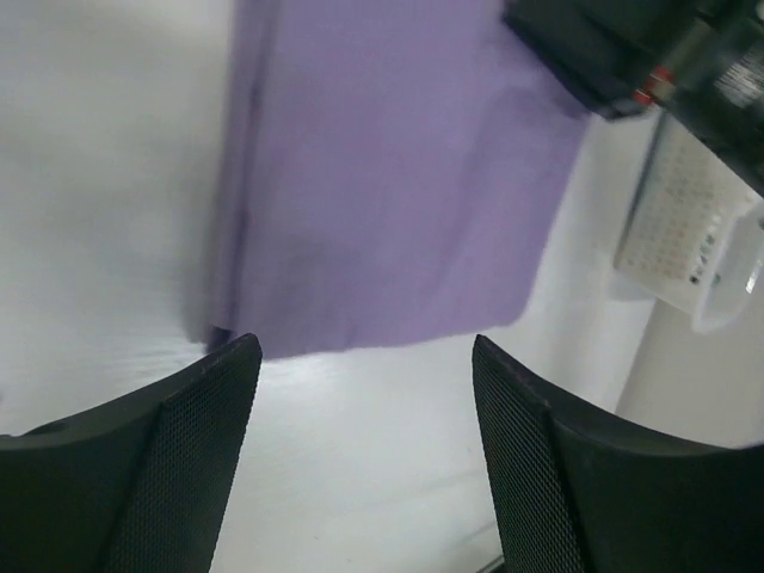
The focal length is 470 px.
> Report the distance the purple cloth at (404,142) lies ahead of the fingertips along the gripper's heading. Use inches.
5.5 inches
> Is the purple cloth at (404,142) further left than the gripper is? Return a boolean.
false
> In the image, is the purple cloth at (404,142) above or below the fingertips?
above
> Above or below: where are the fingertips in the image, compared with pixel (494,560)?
above
